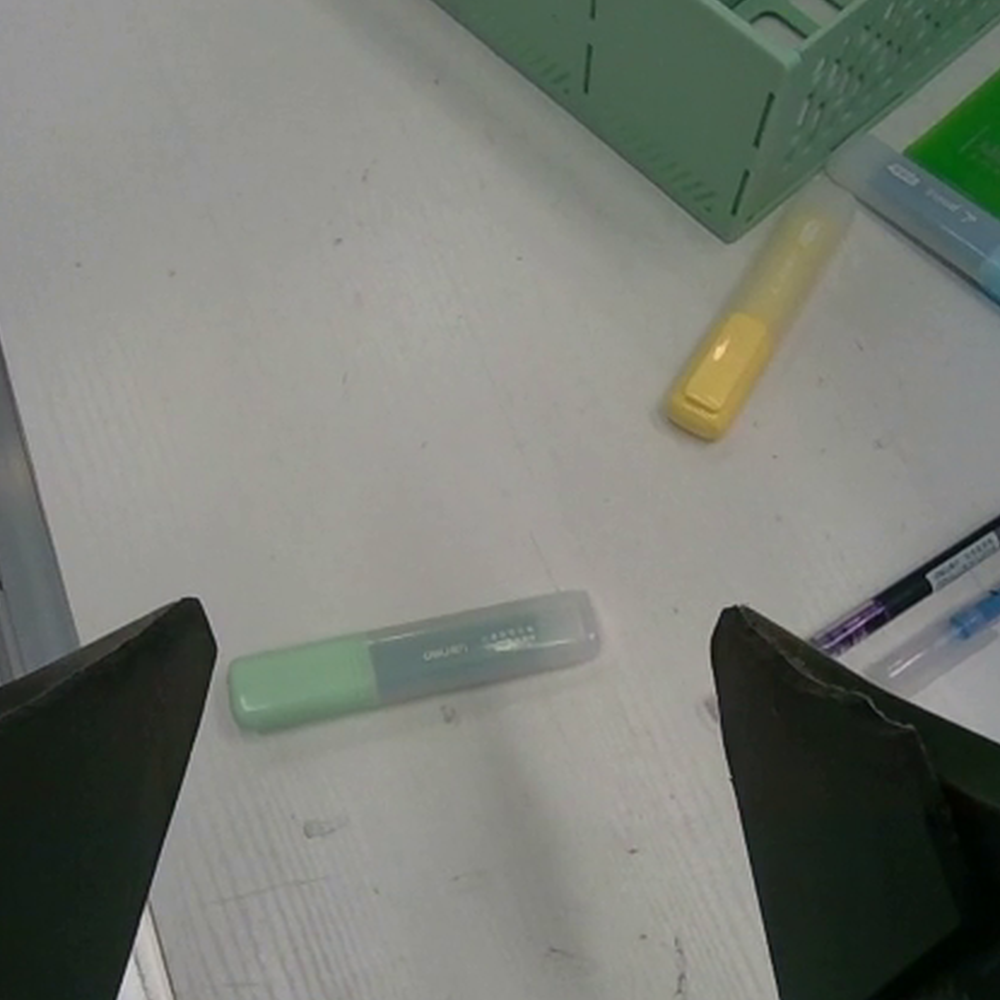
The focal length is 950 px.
Sliding the yellow highlighter @ 760,319 straight sideways in the image until it meets the blue highlighter @ 984,244, which direction would it travel: left or right?
right
If I tell a helper to swap the yellow highlighter @ 760,319 with the blue highlighter @ 984,244, in which direction would they carry the yellow highlighter @ 760,319 across the image, left or right?
right
